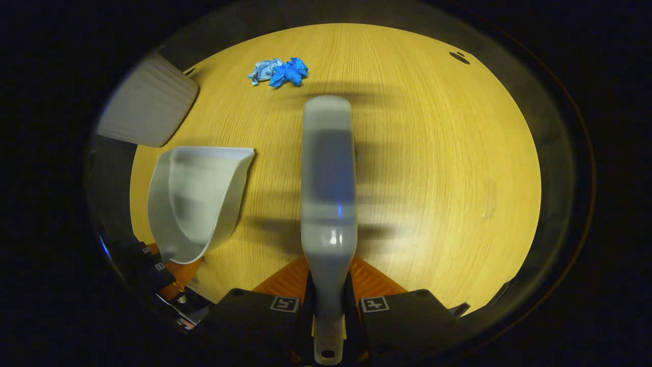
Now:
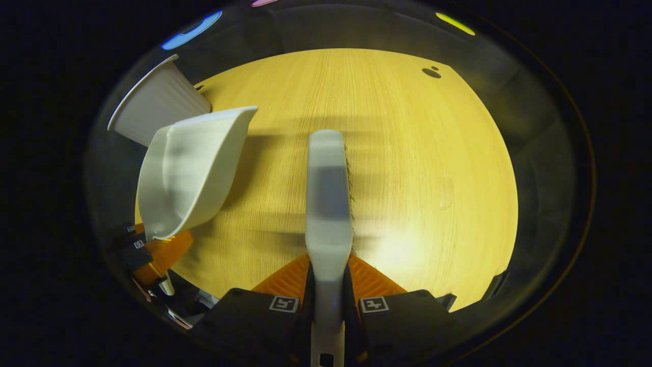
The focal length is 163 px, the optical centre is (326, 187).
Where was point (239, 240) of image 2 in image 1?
hidden
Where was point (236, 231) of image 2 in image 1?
hidden
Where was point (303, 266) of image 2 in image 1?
on the gripper
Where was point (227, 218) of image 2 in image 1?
hidden
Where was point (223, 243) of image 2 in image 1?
hidden
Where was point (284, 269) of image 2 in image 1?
on the gripper
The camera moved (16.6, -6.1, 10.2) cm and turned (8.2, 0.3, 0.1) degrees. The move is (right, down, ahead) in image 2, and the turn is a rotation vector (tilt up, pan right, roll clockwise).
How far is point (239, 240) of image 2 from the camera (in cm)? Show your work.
Same point in image 1: hidden, so can't triangulate
Estimated depth ~ 19.4 cm
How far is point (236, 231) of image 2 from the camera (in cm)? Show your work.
Same point in image 1: hidden, so can't triangulate
Estimated depth ~ 19.7 cm
